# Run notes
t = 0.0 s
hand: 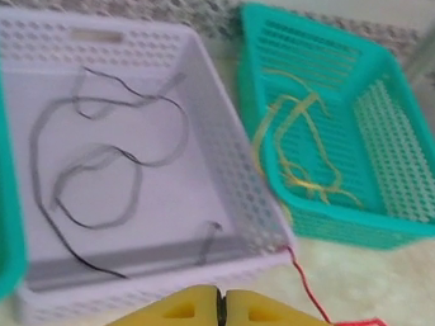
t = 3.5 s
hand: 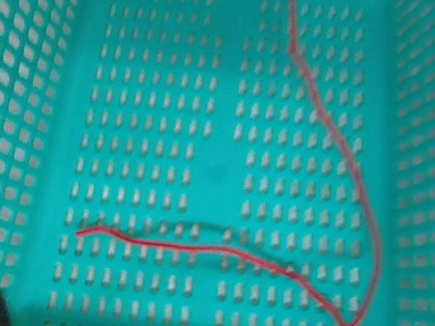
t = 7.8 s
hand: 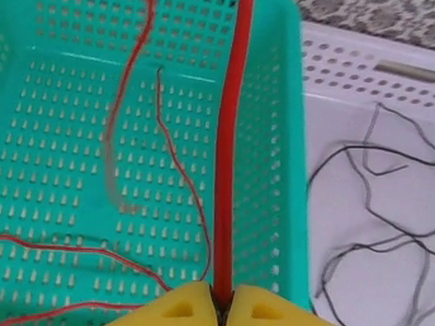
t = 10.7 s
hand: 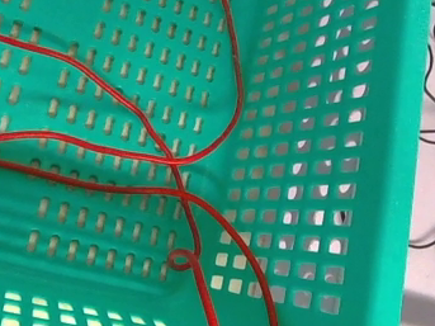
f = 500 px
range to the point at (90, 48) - 0.246 meters
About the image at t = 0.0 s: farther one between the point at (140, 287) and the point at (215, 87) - The point at (215, 87)
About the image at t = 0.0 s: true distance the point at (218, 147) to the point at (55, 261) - 0.223 meters
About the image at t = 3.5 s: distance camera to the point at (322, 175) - 0.293 meters
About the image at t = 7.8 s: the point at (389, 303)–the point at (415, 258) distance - 0.051 meters
